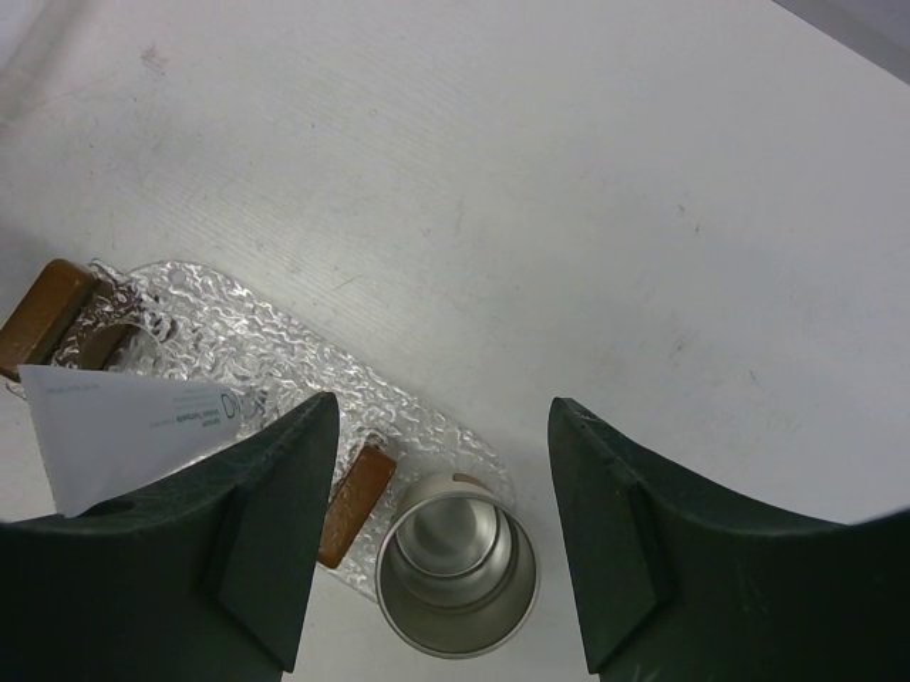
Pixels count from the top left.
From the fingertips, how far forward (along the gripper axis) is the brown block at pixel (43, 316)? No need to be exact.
4 inches
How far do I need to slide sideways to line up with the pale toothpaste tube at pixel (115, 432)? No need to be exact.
4 inches left
